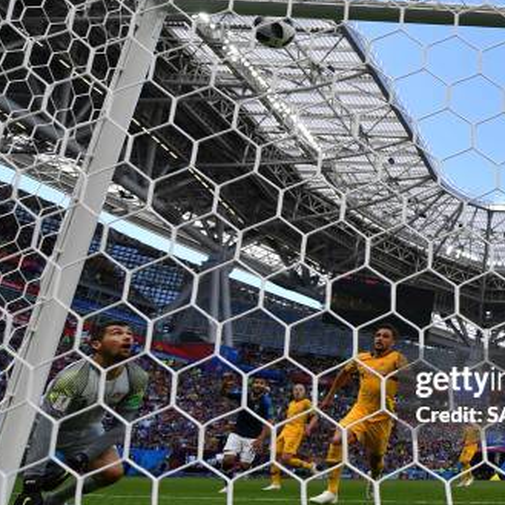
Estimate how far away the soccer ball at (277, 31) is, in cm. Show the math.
Opposite edges: (254, 32), (296, 32)
Actual span ≈ 13.8 cm
Span in pixels = 296 − 254 = 42 px
Focal length ≈ 650 px
Distance from the camera = focal length × actual span / span in pixels = 650 × 13.8 / 42 = 213.6 cm
